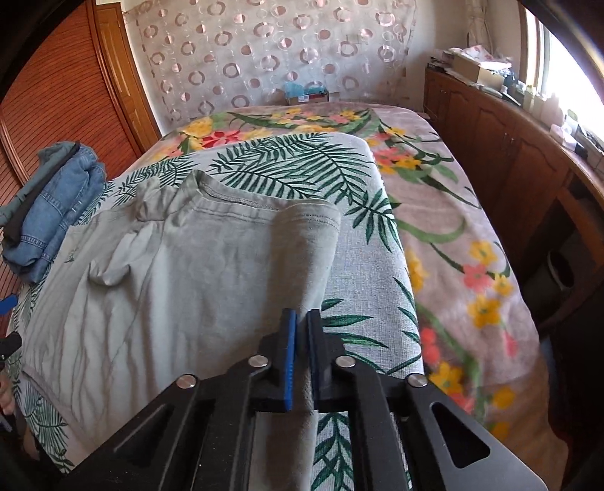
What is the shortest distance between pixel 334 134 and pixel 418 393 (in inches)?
12.97

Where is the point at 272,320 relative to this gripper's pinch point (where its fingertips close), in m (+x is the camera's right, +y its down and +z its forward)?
(-0.018, 0.001, 0.012)

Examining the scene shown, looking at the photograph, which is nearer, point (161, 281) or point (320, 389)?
point (320, 389)

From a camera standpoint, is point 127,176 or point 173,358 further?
point 127,176

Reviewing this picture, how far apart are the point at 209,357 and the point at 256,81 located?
6.792 ft

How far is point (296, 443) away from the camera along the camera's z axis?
8.9cm

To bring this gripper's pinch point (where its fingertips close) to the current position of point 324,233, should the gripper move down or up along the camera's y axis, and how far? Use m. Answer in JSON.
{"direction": "up", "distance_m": 0.055}

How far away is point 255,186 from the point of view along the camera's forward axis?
240 mm

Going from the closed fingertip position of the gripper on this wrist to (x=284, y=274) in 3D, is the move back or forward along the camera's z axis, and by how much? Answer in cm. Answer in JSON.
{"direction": "forward", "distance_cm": 3.0}

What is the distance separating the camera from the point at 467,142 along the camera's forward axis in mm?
1040

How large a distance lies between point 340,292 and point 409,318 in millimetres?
51

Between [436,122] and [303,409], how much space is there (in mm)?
1954

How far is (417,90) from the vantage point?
138.5cm

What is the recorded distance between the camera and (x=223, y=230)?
0.648 ft

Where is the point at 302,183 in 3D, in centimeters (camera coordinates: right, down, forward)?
(0.2, -7.8, 23.4)

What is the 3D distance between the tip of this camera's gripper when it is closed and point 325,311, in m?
0.026

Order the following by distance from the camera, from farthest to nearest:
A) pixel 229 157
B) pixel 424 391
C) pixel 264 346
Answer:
1. pixel 229 157
2. pixel 264 346
3. pixel 424 391

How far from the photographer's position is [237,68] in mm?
1397

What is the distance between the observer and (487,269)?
42.0cm

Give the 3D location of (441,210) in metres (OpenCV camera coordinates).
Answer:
(0.403, -0.138, 0.571)

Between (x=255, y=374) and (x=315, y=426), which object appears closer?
(x=255, y=374)

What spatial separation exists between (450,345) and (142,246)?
46.6 centimetres

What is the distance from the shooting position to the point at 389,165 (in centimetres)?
71.5

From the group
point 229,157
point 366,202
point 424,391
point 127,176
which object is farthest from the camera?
point 127,176

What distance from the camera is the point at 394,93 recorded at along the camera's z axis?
1.448 metres

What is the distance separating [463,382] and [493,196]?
1153 millimetres

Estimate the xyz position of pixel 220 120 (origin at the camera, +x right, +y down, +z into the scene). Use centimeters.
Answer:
(-44.5, -76.7, 108.5)
